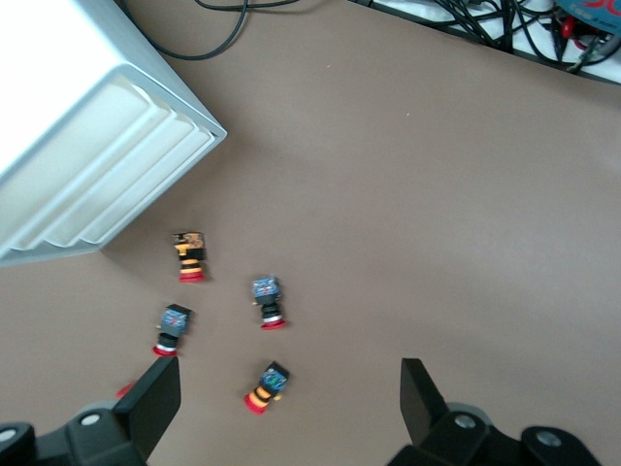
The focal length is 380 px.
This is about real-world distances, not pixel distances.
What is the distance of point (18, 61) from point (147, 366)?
476 millimetres

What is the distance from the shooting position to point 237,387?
60.8 centimetres

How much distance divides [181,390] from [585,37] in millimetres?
810

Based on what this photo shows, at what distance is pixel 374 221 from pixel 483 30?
31.9 cm

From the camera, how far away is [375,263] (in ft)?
1.90

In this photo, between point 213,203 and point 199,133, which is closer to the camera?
point 199,133

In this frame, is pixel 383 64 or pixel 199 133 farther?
pixel 383 64

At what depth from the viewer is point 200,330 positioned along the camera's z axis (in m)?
0.61

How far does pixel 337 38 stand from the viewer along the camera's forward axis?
0.56 m

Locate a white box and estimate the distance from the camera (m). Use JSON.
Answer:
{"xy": [86, 147], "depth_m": 0.358}

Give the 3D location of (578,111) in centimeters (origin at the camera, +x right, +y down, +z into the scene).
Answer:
(38.8, -18.4, 54.4)

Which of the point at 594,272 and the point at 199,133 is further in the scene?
the point at 594,272

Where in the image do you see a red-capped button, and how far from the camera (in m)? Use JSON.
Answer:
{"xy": [265, 386], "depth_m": 0.575}

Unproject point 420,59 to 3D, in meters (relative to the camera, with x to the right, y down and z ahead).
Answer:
(0.159, -0.264, 0.555)

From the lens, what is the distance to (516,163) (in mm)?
556

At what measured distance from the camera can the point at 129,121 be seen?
36.9cm

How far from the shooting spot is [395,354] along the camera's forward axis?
1.927 ft

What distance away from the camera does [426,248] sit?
1.880 feet

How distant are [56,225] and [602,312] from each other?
30.16 inches
